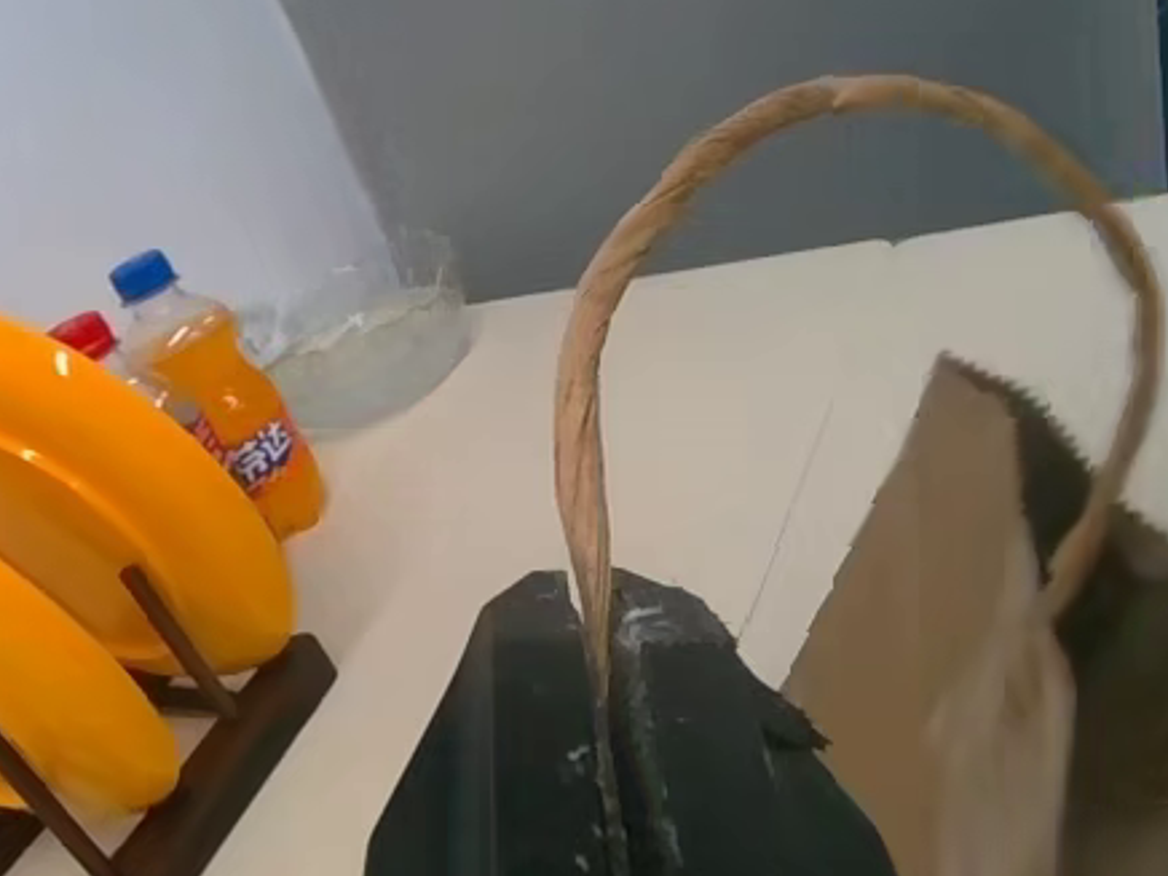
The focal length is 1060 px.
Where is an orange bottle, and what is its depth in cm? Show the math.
Location: (178, 341)
Endpoints: (120, 266), (323, 506)
Span in pixels = √((323 − 120)² + (506 − 266)²) = 314 px
Real span ≈ 15.5 cm
Distance = focal length × real span / span in pixels = 1060 × 15.5 / 314 = 52.3 cm
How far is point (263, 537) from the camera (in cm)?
35.3
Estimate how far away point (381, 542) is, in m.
0.51
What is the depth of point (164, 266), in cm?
48.8
